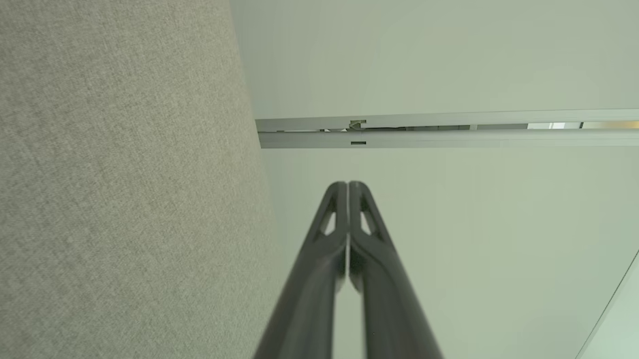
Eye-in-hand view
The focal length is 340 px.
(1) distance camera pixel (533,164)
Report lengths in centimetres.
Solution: 66.6
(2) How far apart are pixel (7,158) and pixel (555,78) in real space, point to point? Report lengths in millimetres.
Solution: 737
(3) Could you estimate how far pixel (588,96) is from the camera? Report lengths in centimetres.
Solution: 58.2
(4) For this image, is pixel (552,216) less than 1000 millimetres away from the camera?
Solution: Yes
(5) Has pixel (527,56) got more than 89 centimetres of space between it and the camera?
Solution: No
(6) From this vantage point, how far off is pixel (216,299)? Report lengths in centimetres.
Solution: 31.1
